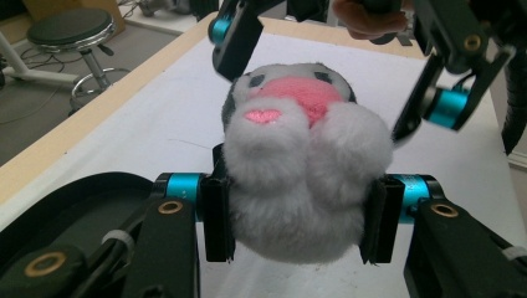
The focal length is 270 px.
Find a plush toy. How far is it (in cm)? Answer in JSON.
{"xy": [298, 168], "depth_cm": 6.7}
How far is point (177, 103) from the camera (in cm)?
40.3
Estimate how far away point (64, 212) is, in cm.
27.5
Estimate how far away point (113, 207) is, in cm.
28.1
